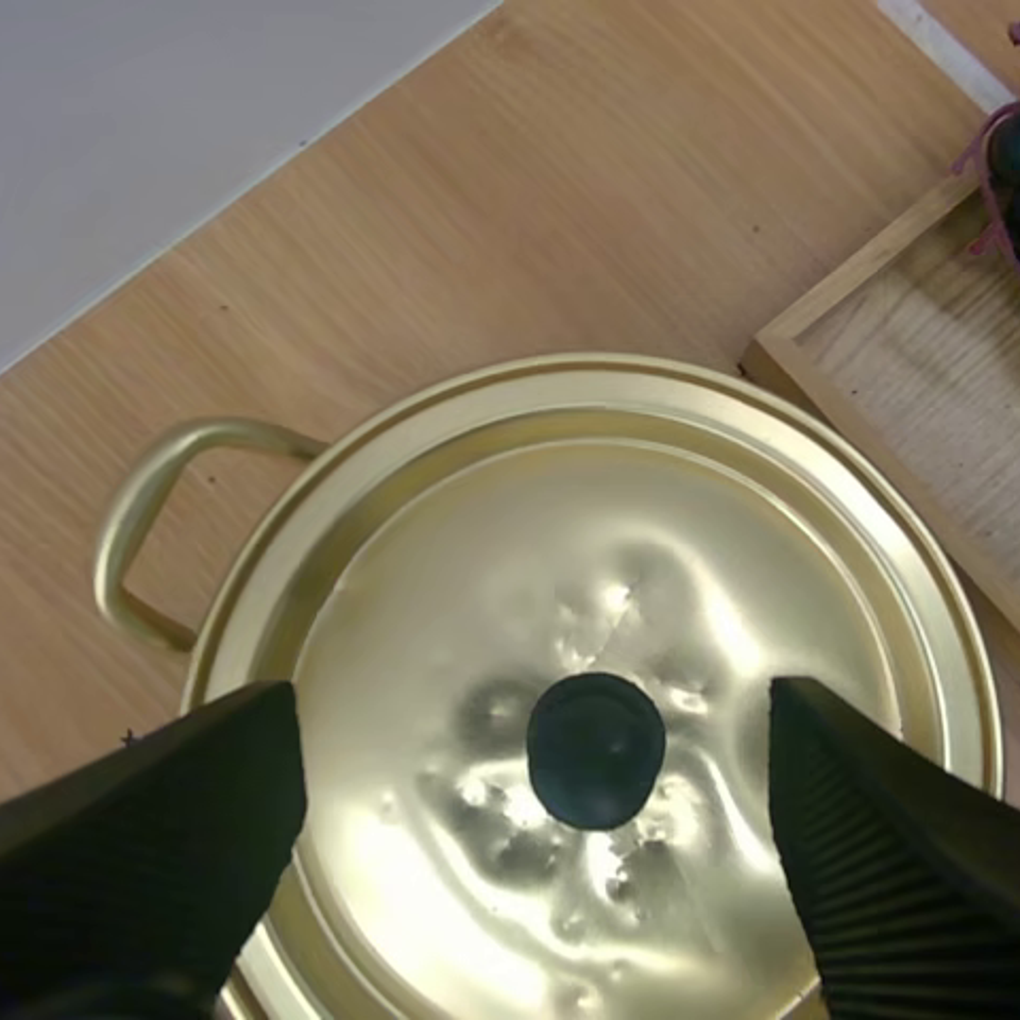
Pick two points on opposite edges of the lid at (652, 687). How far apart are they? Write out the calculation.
Actual size ≈ 16.7 cm
Edge pixels: (190, 687), (991, 687)
Size in the image = 991 - 190 = 801 px
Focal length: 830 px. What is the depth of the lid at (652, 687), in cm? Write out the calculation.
Depth = focal length · actual size / size in the image = 830 · 16.7 / 801 = 17.3 cm
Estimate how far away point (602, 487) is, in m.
0.181
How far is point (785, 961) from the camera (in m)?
0.167
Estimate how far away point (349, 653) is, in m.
0.175
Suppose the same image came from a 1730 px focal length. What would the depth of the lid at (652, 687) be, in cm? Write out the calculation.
Depth = focal length · actual size / size in the image = 1730 · 16.7 / 801 = 36.1 cm
